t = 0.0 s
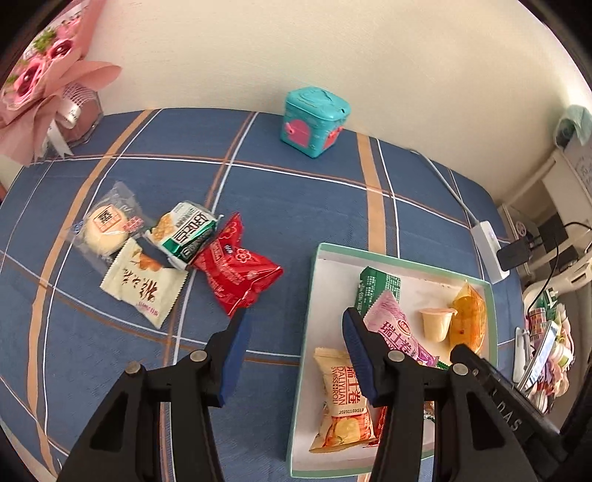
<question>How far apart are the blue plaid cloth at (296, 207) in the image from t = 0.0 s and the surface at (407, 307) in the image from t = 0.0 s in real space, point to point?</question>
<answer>17.8 cm</answer>
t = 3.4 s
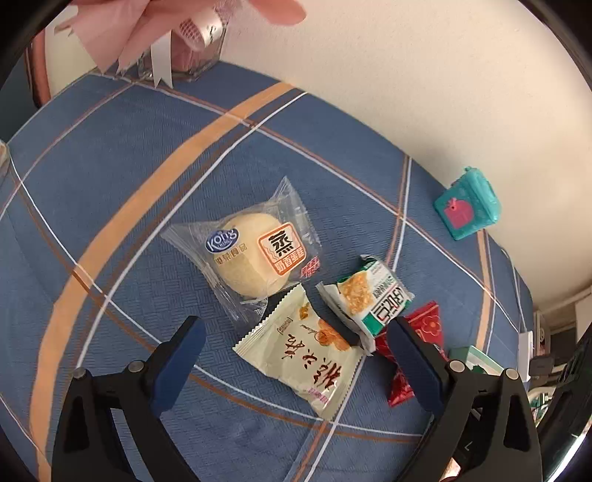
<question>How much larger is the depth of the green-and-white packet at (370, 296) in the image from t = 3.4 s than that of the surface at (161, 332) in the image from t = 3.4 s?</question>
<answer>3.4 cm</answer>
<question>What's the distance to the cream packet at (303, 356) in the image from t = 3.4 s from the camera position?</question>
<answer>14.0 cm</answer>
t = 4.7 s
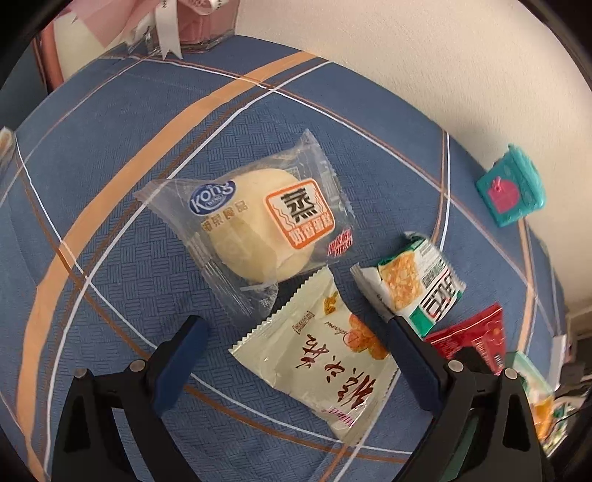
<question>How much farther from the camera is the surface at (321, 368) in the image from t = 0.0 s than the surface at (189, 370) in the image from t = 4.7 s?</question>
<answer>8.8 cm</answer>
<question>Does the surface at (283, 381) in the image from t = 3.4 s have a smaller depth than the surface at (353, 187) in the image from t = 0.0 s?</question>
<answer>yes</answer>
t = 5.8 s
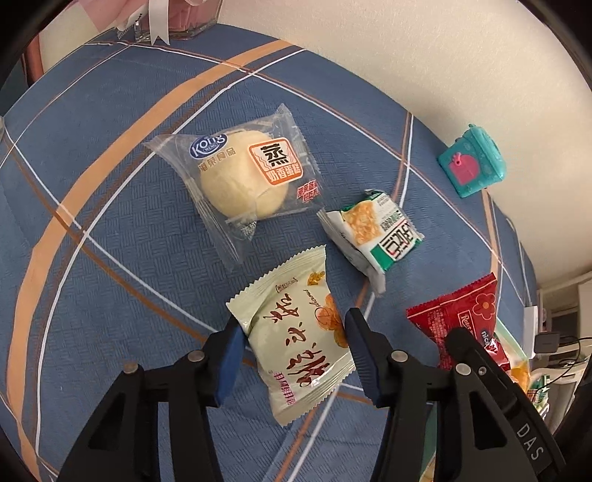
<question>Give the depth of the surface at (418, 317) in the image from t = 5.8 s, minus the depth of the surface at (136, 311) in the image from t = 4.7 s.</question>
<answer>4.0 cm</answer>
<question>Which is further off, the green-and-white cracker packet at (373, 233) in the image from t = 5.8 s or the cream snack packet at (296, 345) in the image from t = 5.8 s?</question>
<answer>the green-and-white cracker packet</answer>
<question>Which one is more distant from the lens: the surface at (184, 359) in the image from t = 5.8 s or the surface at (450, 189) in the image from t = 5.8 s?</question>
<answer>the surface at (450, 189) in the image from t = 5.8 s</answer>
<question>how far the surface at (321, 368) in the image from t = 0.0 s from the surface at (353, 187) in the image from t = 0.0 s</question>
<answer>23.4 cm</answer>
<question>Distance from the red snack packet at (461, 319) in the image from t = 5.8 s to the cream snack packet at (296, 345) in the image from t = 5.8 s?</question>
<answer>11.1 cm</answer>
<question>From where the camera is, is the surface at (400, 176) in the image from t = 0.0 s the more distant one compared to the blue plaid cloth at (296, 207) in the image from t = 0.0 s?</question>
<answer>yes</answer>
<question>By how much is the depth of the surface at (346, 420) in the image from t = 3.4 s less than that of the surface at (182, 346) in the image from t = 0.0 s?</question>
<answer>3.7 cm</answer>
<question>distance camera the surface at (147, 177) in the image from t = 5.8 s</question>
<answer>12.8 cm</answer>
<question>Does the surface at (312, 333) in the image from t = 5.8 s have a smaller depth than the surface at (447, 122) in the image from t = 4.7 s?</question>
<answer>yes</answer>
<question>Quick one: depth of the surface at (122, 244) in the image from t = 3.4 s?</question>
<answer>14.0 cm</answer>
